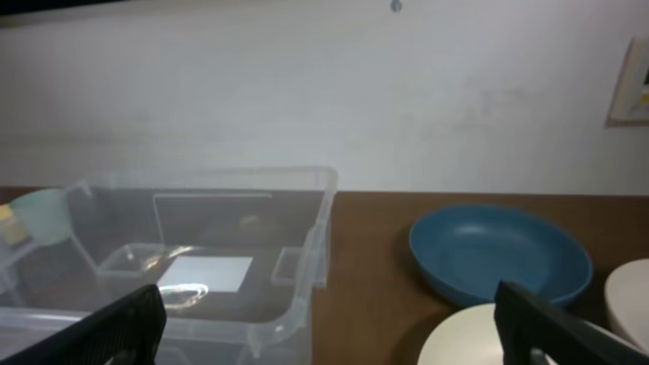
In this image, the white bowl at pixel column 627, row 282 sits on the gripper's right.
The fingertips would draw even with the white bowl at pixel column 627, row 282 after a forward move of 21.4 centimetres.
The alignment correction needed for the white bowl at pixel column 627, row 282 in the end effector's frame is 33.8 centimetres to the right and 18.1 centimetres down.
